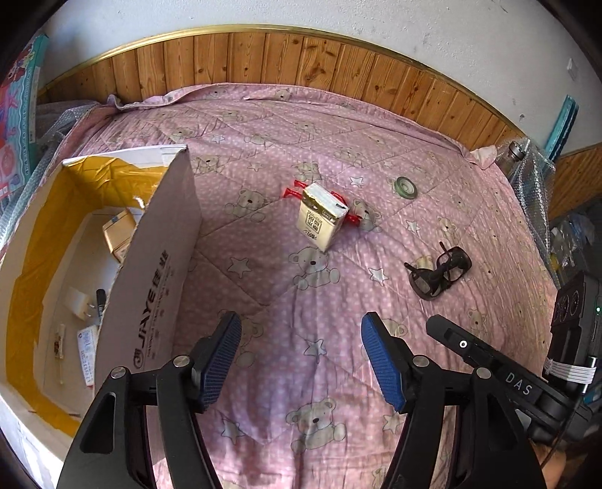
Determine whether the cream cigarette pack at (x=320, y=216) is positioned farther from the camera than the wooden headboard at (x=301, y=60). No
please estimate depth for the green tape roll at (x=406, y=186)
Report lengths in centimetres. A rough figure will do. About 41 centimetres
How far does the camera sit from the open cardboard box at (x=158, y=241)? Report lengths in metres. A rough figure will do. About 0.17 metres
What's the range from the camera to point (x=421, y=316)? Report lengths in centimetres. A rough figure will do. About 27 centimetres
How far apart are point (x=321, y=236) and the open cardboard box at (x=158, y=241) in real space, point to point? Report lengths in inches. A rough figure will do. About 7 inches
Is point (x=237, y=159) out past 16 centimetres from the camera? Yes
